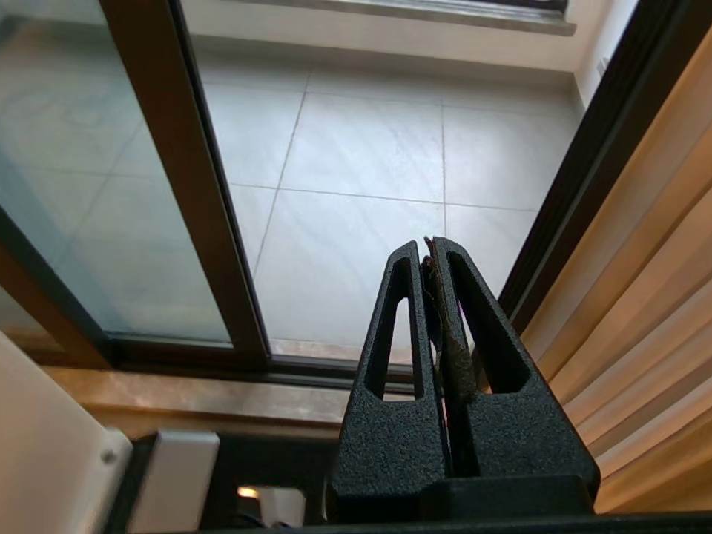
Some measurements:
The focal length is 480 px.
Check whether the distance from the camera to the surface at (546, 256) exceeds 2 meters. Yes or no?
No
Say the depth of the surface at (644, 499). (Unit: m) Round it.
~0.7 meters
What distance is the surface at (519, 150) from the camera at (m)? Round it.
~2.0 meters
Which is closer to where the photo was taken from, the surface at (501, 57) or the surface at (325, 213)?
The surface at (325, 213)
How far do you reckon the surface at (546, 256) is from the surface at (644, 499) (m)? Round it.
~0.4 meters
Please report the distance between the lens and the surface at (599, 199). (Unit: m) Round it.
~0.6 meters
